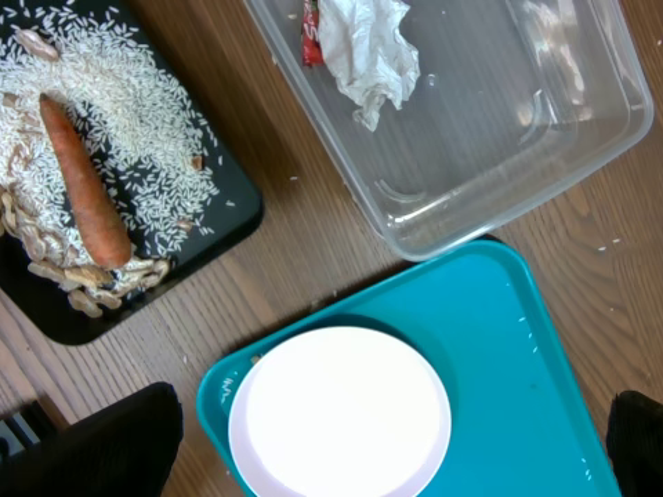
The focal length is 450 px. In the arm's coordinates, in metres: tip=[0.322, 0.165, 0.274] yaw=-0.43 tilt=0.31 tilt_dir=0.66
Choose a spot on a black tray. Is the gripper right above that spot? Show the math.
Black tray: at (37, 296)
Going straight down, the gripper lands at: (345, 231)
Offset right in the image ~ -0.231 m
Offset up in the image ~ -0.045 m
Image right, in the arm's axes = (cos(yaw), sin(yaw)) = (cos(-0.43), sin(-0.43)) = (0.909, -0.417)
Image up, in the arm's axes = (-sin(yaw), cos(yaw)) = (0.417, 0.909)
Move = offset right * image right + offset up * image up = -0.231 * (0.909, -0.417) + (-0.045) * (0.417, 0.909) = (-0.229, 0.055) m
New position = tip + move = (0.322, 0.165) + (-0.229, 0.055) = (0.093, 0.220) m
Length of the move = sqrt((-0.229)**2 + 0.055**2) = 0.236 m
Lined up (within 0.02 m)? 0.236 >= 0.02, so no
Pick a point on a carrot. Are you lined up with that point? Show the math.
Carrot: at (98, 221)
Going straight down, the gripper lands at: (345, 231)
Offset right in the image ~ -0.173 m
Offset up in the image ~ 0.012 m
Image right, in the arm's axes = (cos(yaw), sin(yaw)) = (cos(-0.43), sin(-0.43)) = (0.909, -0.417)
Image up, in the arm's axes = (-sin(yaw), cos(yaw)) = (0.417, 0.909)
Move = offset right * image right + offset up * image up = -0.173 * (0.909, -0.417) + 0.012 * (0.417, 0.909) = (-0.152, 0.083) m
New position = tip + move = (0.322, 0.165) + (-0.152, 0.083) = (0.170, 0.248) m
Length of the move = sqrt((-0.152)**2 + 0.083**2) = 0.173 m
Lined up (within 0.02 m)? 0.173 >= 0.02, so no
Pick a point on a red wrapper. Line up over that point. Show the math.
Red wrapper: at (314, 60)
Going straight down, the gripper lands at: (345, 231)
Offset right in the image ~ -0.022 m
Offset up in the image ~ 0.127 m
Image right, in the arm's axes = (cos(yaw), sin(yaw)) = (cos(-0.43), sin(-0.43)) = (0.909, -0.417)
Image up, in the arm's axes = (-sin(yaw), cos(yaw)) = (0.417, 0.909)
Move = offset right * image right + offset up * image up = -0.022 * (0.909, -0.417) + 0.127 * (0.417, 0.909) = (0.033, 0.125) m
New position = tip + move = (0.322, 0.165) + (0.033, 0.125) = (0.355, 0.290) m
Length of the move = sqrt(0.033**2 + 0.125**2) = 0.129 m
Lined up before the move (within 0.02 m)? 0.129 >= 0.02, so no
